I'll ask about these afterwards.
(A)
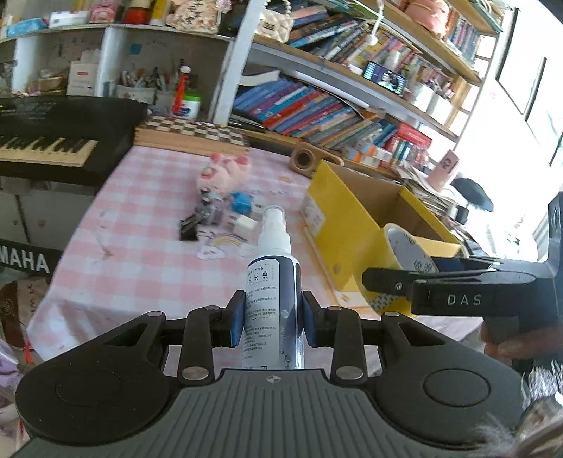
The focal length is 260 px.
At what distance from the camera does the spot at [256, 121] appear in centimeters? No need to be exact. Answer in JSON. {"answer_cm": 78}
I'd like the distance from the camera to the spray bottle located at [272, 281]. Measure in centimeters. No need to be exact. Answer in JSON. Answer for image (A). {"answer_cm": 13}
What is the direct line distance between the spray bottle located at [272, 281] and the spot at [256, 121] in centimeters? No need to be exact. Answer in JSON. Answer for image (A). {"answer_cm": 75}
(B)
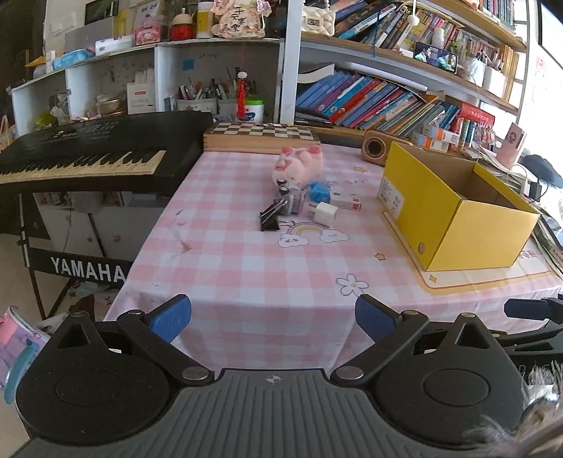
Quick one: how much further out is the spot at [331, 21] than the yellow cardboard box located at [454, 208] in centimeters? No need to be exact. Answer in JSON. {"answer_cm": 28}
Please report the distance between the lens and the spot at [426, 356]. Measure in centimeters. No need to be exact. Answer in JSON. {"answer_cm": 6}
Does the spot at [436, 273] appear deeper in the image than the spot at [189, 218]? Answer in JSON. {"answer": false}
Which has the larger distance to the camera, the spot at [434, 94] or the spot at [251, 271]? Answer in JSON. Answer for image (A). {"answer": "spot at [434, 94]"}
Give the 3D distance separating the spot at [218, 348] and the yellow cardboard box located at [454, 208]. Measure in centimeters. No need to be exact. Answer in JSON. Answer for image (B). {"answer_cm": 35}
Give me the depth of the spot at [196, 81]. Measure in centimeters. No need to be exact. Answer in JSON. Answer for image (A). {"answer_cm": 81}
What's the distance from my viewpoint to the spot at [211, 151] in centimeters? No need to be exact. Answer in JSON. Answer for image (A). {"answer_cm": 60}
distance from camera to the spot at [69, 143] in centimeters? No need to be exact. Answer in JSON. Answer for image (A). {"answer_cm": 44}
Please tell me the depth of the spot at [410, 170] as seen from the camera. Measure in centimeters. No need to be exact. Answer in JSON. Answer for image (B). {"answer_cm": 37}
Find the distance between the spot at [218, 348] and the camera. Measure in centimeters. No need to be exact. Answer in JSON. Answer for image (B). {"answer_cm": 32}
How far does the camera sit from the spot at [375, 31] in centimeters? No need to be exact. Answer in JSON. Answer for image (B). {"answer_cm": 60}
